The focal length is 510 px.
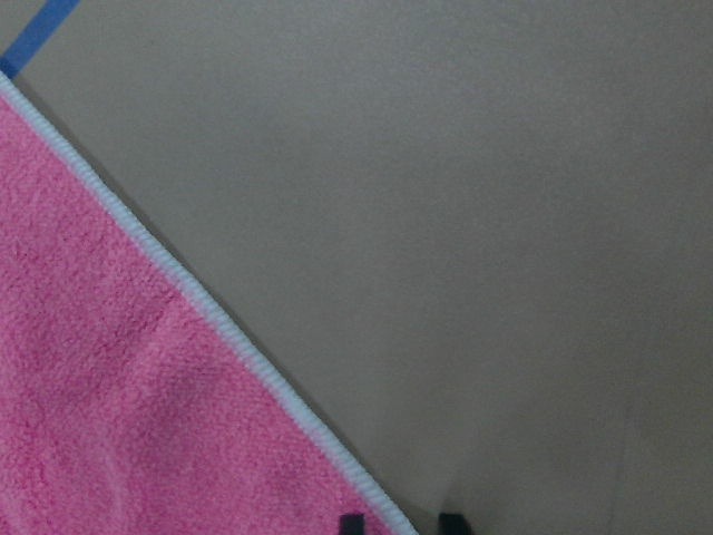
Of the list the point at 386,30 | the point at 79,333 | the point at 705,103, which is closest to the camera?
the point at 705,103

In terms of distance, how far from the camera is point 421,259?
0.152 meters

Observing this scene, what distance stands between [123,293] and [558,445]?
147 millimetres

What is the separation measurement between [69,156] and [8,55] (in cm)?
4.8

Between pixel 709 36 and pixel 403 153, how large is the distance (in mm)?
83

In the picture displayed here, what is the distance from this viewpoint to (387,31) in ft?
0.499

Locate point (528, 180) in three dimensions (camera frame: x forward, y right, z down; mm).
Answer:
(144, 48, -24)

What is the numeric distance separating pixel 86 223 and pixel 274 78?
8.4 cm

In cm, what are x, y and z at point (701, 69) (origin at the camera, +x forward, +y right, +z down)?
(13.2, 8.9, -5.1)

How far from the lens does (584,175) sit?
0.140 m

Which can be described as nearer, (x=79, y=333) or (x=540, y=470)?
(x=540, y=470)

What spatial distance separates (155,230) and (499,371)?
12.1cm

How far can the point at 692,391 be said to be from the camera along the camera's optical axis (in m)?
0.136

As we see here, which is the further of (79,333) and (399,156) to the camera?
(79,333)

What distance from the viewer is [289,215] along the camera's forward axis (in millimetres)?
162

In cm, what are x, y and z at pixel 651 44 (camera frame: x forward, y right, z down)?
(13.4, 7.7, -5.8)

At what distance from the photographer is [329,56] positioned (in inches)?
6.17

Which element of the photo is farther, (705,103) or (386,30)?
(386,30)

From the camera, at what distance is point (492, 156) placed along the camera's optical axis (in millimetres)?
146

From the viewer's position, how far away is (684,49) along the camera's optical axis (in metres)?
0.132

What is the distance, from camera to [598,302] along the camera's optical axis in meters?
0.141

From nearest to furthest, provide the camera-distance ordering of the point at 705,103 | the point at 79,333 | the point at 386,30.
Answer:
the point at 705,103, the point at 386,30, the point at 79,333

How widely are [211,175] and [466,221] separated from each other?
0.274 ft
